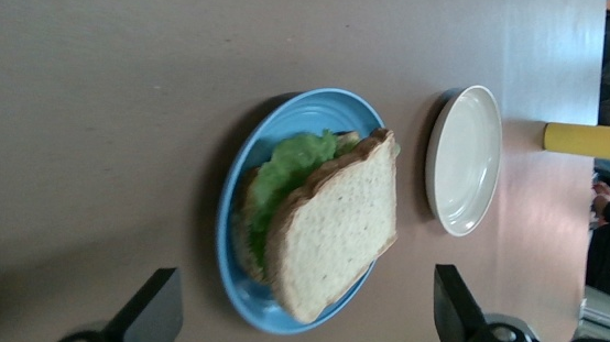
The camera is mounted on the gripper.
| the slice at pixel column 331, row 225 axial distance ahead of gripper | 149 millimeters |
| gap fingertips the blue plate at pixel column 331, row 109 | 216 millimeters |
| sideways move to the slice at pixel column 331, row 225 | right 6 millimeters |
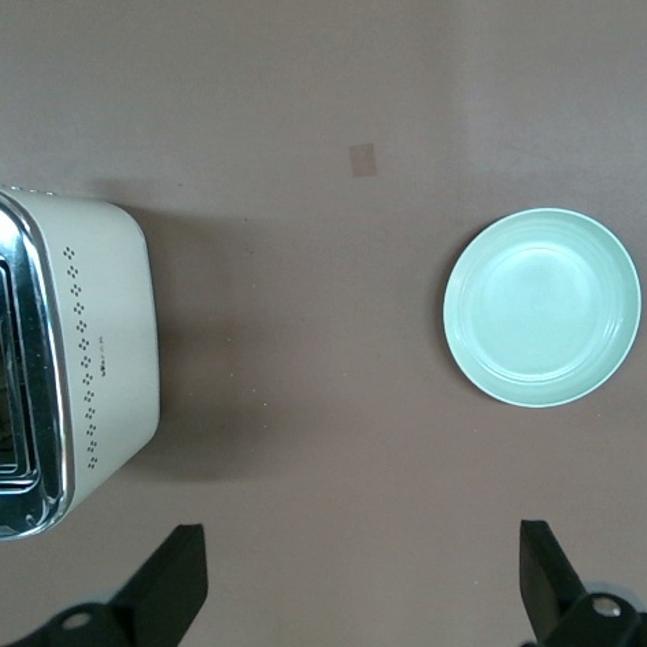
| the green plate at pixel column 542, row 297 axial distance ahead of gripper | 382 millimeters |
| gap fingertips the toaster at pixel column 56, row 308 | 303 millimeters |
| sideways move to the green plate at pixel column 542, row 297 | right 155 millimeters |
